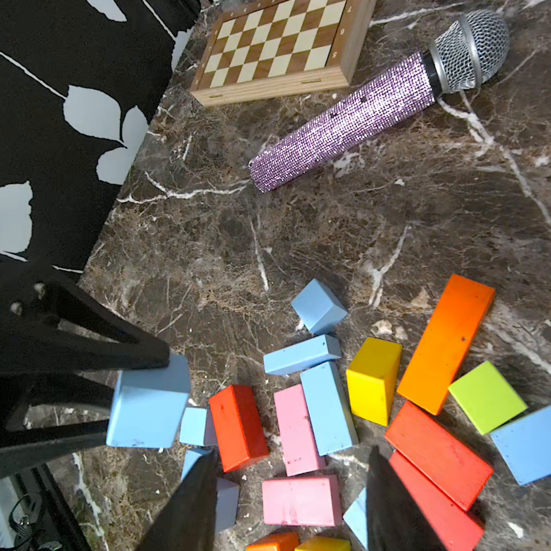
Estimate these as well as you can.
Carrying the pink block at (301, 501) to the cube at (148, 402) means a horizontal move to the left in the frame.
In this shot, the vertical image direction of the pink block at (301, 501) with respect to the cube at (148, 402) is down.
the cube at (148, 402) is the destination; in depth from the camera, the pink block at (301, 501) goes closer
